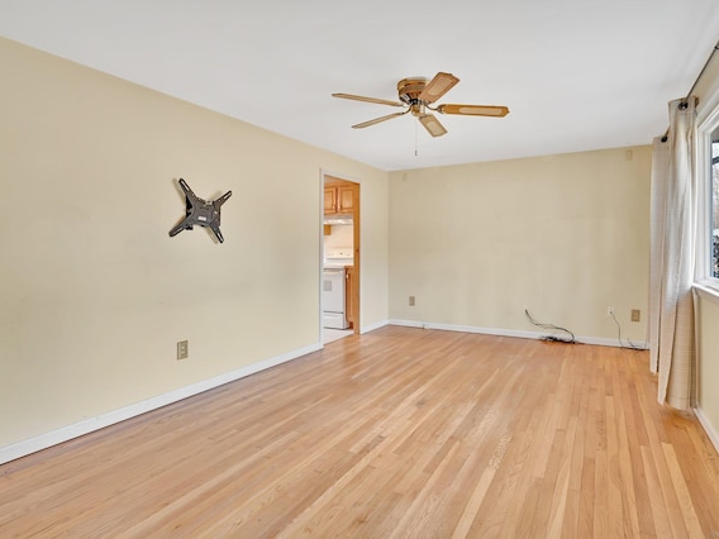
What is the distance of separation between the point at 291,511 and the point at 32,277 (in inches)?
75.4

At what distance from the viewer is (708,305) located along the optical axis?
7.58 feet

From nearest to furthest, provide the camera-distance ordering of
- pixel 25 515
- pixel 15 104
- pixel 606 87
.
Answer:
pixel 25 515, pixel 15 104, pixel 606 87

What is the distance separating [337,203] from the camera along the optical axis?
5.68 metres

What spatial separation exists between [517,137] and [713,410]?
278 cm

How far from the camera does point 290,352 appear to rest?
406cm

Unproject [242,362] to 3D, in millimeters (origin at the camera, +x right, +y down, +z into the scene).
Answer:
(-1039, 828, 3523)

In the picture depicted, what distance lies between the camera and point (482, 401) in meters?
2.87

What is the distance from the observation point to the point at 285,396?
120 inches

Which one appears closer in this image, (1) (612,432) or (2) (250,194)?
(1) (612,432)

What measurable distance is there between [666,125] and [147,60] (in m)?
4.27

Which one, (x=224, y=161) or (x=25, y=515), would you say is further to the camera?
(x=224, y=161)

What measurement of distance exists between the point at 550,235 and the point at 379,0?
147 inches

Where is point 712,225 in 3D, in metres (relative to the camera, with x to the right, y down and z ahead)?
(2.46, -0.31, 2.65)

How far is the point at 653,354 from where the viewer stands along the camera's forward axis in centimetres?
311

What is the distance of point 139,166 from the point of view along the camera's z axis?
2.74 metres

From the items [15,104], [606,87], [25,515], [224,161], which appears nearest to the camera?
[25,515]

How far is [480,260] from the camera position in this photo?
513 centimetres

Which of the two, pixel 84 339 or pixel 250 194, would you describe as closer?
pixel 84 339

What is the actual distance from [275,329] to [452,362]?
179cm

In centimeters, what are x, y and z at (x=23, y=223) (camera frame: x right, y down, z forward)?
(-185, -26, 222)

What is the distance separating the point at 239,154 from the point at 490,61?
216 cm

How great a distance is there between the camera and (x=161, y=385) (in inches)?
114
